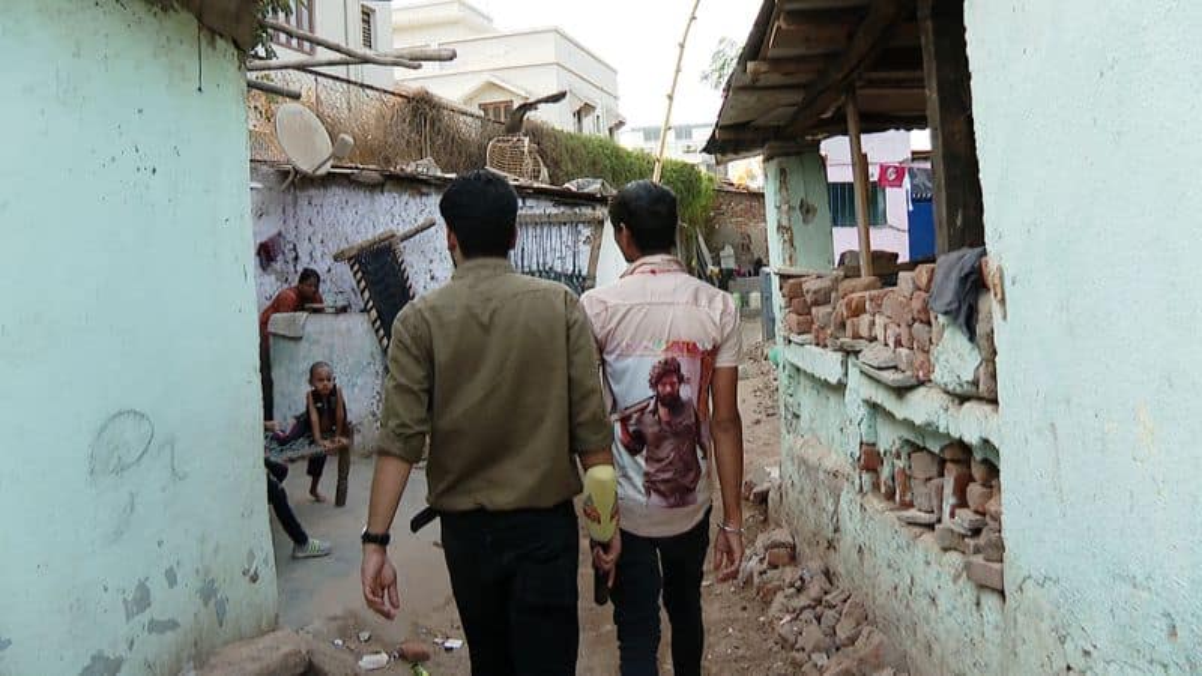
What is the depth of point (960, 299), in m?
2.924
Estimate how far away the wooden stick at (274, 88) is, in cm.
550.4
